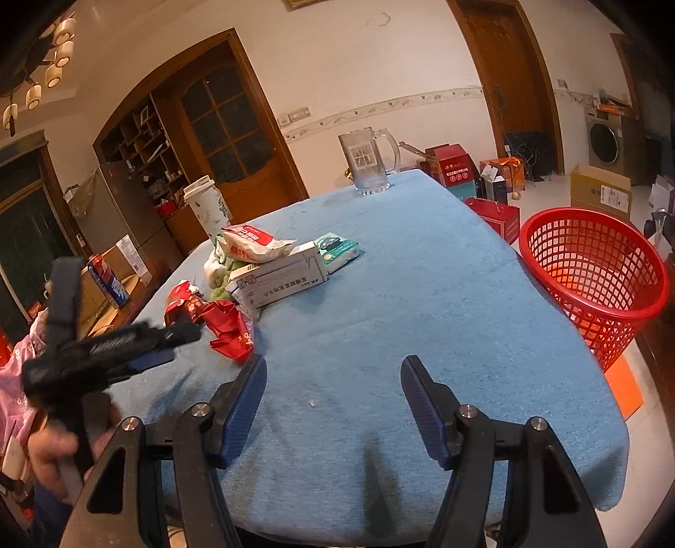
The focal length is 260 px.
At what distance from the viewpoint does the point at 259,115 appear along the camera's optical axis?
1917mm

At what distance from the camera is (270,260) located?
11.44 inches

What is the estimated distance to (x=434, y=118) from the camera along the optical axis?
1.73 m

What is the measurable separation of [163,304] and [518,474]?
591 millimetres

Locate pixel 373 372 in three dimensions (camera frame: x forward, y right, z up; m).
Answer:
(0.190, 0.031, -0.062)

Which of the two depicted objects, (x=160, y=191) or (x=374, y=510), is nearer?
(x=374, y=510)

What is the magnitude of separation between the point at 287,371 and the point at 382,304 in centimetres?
11.0

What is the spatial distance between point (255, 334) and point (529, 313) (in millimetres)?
275

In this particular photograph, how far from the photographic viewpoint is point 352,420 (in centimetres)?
16.2

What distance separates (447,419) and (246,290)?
27.8 cm

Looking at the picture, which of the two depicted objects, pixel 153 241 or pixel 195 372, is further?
pixel 153 241

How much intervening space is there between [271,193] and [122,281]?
189.2 cm

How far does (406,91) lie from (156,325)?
7.554 feet

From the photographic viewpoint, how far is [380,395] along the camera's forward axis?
0.563 feet

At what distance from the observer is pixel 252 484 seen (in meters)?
0.14

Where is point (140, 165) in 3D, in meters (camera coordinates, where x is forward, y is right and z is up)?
(1.942, -2.055, 1.344)

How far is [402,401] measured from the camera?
16.2 cm

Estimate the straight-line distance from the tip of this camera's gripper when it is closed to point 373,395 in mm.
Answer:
65

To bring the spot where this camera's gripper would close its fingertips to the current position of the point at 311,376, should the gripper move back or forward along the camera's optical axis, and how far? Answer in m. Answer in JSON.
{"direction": "forward", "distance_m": 0.077}

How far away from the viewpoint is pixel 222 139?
2.12 m

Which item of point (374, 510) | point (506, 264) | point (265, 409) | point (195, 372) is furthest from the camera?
point (195, 372)

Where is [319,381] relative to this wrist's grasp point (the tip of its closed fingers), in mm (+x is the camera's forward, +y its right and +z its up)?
(71, -12, -37)

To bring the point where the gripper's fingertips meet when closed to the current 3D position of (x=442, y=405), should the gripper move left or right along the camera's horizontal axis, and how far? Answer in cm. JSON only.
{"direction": "right", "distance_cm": 3.6}

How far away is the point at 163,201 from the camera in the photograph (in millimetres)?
2173

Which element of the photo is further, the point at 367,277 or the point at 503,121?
the point at 503,121

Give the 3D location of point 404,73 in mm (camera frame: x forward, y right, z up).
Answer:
(1512, 588, 1791)

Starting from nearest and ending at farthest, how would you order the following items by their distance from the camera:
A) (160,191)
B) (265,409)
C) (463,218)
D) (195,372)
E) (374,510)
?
(374,510), (265,409), (195,372), (463,218), (160,191)
